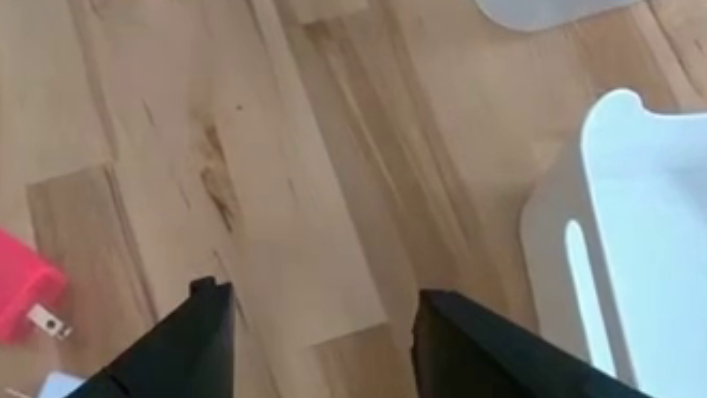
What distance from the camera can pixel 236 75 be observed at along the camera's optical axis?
1.040 feet

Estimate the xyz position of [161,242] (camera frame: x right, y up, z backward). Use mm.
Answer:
(-82, -19, -288)

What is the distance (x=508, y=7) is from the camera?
328mm

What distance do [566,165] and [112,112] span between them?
19.1 cm

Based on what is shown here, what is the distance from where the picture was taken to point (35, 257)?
0.25 metres

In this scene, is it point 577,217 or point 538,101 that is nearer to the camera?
point 577,217

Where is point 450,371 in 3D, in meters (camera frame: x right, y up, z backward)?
(0.012, -0.022, -0.090)

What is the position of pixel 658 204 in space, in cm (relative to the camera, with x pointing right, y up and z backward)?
(13.1, -0.2, -32.0)

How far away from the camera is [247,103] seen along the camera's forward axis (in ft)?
1.03

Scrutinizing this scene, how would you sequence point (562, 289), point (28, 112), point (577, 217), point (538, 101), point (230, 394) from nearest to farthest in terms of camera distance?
point (230, 394) < point (577, 217) < point (562, 289) < point (28, 112) < point (538, 101)

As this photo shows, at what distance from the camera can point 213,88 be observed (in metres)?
0.31

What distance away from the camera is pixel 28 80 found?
30.2 cm

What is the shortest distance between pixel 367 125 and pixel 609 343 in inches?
5.44

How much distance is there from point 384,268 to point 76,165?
142 mm

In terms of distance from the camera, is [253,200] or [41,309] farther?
[253,200]

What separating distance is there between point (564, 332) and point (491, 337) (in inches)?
7.80

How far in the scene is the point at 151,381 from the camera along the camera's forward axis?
70 mm

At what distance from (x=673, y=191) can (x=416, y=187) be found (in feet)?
0.37

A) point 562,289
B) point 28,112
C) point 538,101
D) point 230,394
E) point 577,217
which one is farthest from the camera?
point 538,101

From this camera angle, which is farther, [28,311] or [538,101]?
[538,101]

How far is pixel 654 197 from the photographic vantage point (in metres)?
0.32

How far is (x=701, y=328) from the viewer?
30.8cm

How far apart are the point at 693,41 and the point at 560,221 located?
0.502 feet
